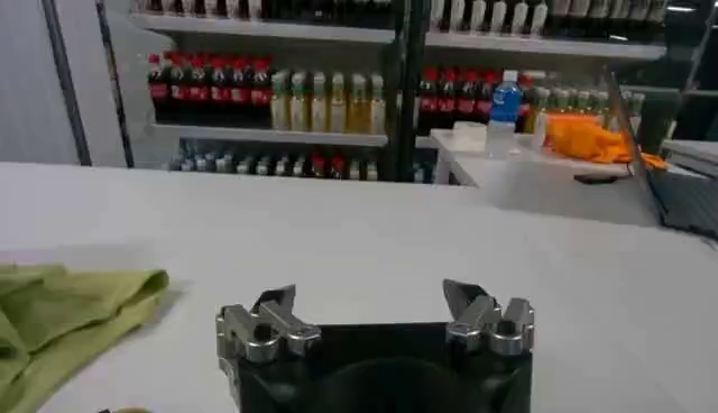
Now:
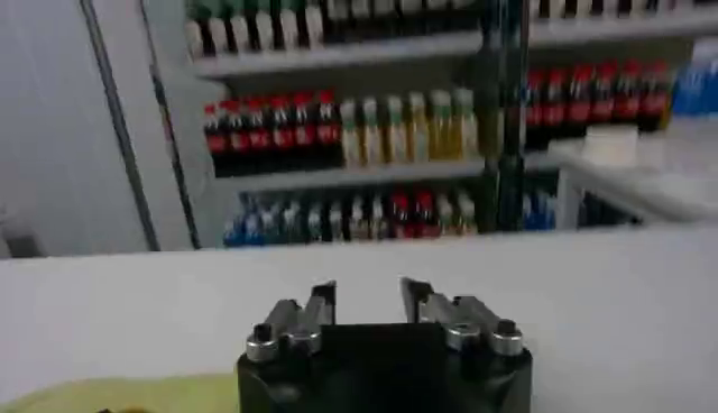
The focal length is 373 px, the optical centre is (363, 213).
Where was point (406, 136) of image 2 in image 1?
[326, 108]
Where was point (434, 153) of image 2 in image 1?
[348, 125]
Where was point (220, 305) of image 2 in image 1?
[143, 198]
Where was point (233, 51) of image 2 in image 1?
[179, 9]
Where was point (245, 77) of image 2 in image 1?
[189, 35]
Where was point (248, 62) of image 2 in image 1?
[193, 22]
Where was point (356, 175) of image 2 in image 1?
[283, 135]
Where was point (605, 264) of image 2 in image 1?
[384, 200]
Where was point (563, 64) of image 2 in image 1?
[467, 65]
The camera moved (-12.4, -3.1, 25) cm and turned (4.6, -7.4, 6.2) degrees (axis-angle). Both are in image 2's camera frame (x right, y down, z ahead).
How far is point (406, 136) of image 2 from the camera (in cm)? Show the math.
Same point in image 1: (326, 108)
Lens distortion: small
Corrected for the turn = (326, 108) rotated by (-4.6, 7.4, -6.2) degrees = (365, 142)
Disparity in x = 365 − 406 = -41 px
Pixels from centre = 365 − 363 = 2 px
Depth = (focal length × move right − pixels from centre × move ahead) ÷ disparity = (373 × (-12.4) − 2 × 25) ÷ (-41) = (-4625.2 − 50) ÷ (-41) = -4675.2 ÷ (-41) = 114.0 cm
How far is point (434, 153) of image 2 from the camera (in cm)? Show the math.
Same point in image 1: (348, 125)
Lens distortion: small
Corrected for the turn = (348, 125) rotated by (-4.6, 7.4, -6.2) degrees = (388, 155)
Disparity in x = 388 − 434 = -46 px
Pixels from centre = 388 − 363 = 25 px
Depth = (focal length × move right − pixels from centre × move ahead) ÷ disparity = (373 × (-12.4) − 25 × 25) ÷ (-46) = (-4625.2 − 625) ÷ (-46) = -5250.2 ÷ (-46) = 114.1 cm
